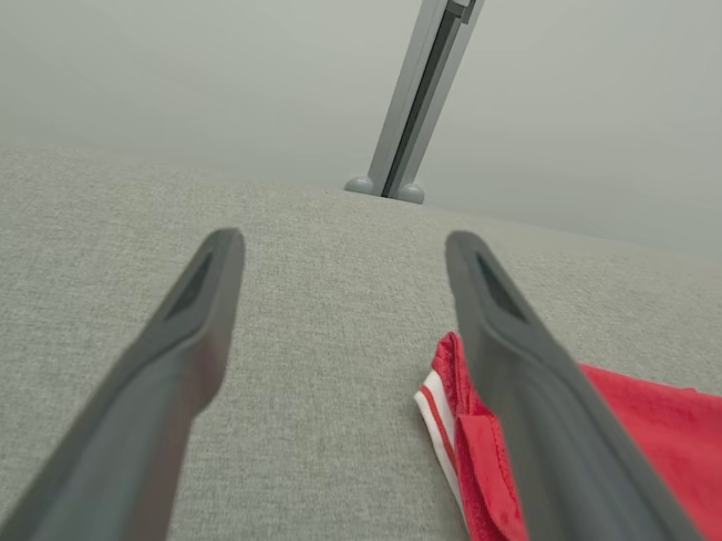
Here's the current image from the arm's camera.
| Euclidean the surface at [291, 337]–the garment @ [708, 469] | 18.7 cm. |
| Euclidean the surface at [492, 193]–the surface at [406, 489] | 63.4 cm. |
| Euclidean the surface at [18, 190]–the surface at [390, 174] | 52.5 cm. |
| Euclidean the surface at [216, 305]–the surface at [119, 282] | 21.1 cm. |
